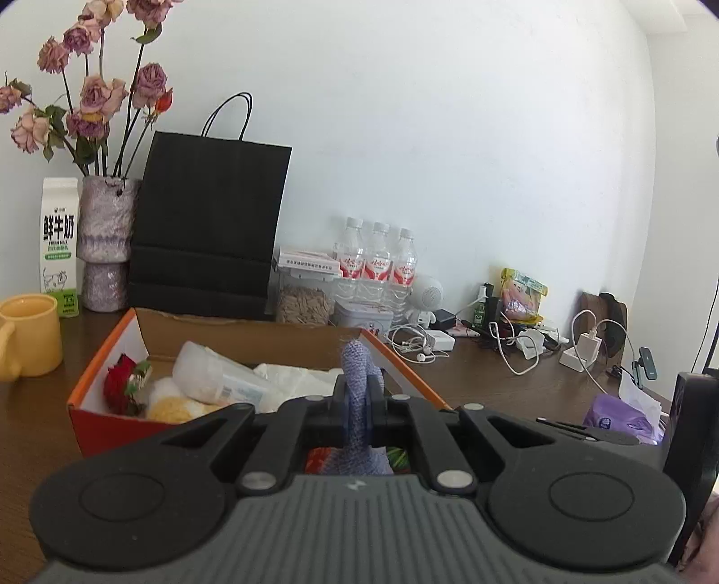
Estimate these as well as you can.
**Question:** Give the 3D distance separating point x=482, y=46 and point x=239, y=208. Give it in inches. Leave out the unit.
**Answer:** 30.8

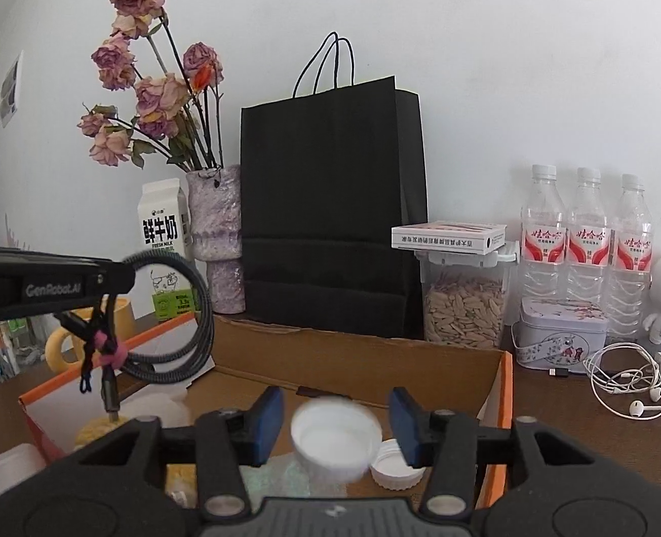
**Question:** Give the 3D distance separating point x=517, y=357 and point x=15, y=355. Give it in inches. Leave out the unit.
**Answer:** 79.4

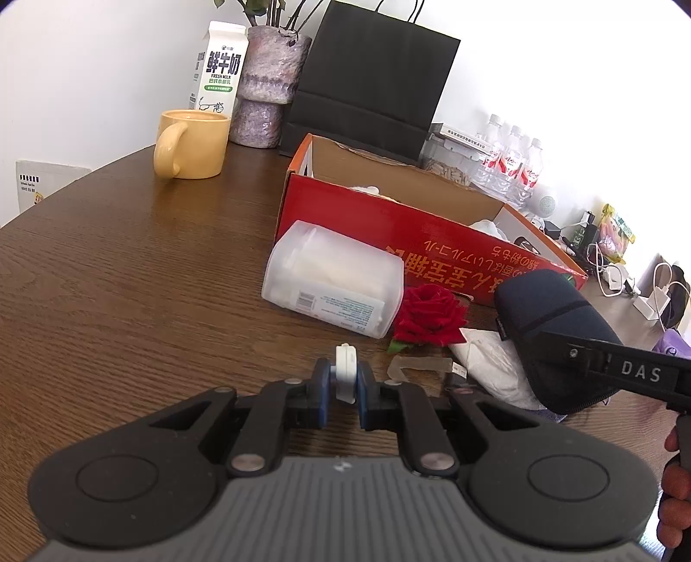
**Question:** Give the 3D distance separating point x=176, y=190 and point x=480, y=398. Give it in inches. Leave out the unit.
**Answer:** 13.8

